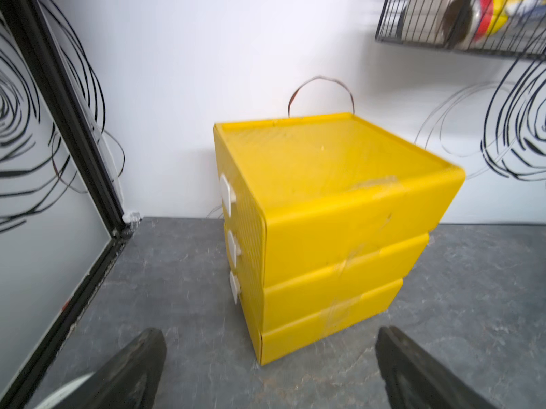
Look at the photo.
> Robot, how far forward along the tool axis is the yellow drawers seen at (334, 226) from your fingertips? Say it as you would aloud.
Nine centimetres
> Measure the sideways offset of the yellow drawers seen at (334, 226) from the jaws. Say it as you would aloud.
Five centimetres right
